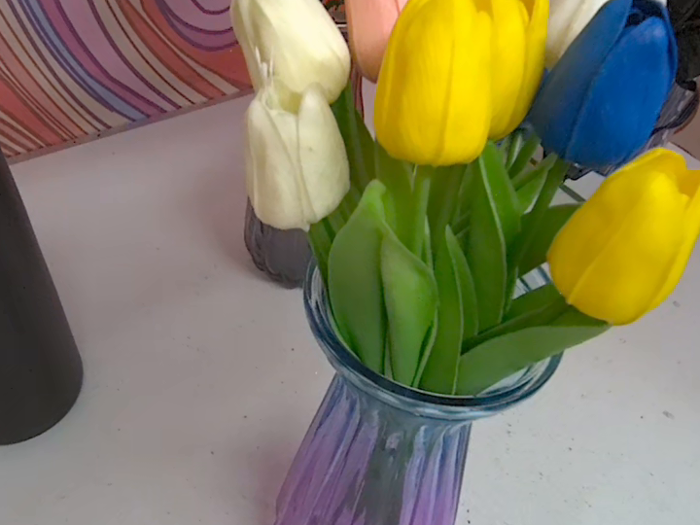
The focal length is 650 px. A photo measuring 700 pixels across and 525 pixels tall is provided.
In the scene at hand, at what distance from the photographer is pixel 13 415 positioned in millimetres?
391

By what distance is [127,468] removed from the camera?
0.413 metres

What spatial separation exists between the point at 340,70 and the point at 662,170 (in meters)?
0.098

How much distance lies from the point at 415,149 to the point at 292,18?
0.189 ft

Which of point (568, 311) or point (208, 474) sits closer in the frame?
point (568, 311)

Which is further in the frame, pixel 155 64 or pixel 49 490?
pixel 155 64

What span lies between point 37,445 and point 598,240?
0.382m

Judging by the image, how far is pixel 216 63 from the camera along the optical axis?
0.749 metres

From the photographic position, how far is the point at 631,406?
20.28 inches

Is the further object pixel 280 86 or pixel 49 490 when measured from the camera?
pixel 49 490

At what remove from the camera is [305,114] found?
0.197 metres

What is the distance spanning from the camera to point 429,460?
0.898 feet

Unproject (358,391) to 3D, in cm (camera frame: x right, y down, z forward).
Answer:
(0.2, 4.5, 23.6)

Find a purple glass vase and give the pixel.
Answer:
(374, 501)

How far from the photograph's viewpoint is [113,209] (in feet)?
1.941

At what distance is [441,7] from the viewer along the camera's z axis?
17.2 centimetres

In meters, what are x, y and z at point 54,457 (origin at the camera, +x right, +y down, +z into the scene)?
(-0.199, 0.123, 0.410)

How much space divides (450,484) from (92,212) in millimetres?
425
